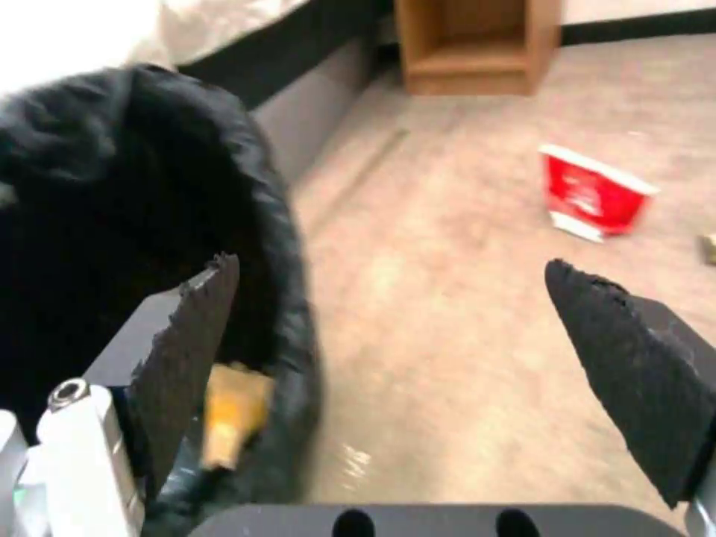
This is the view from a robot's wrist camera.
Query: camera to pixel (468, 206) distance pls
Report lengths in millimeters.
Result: It's 727 mm away.
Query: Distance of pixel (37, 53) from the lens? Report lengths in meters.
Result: The camera is 0.476 m from pixel (37, 53).
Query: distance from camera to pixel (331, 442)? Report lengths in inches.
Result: 18.6 in from the camera.
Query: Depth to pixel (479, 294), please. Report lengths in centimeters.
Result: It's about 57.0 cm away.
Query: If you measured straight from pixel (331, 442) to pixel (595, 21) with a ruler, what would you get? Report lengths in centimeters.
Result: They're about 120.2 cm apart.
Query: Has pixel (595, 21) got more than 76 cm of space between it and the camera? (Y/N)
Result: Y
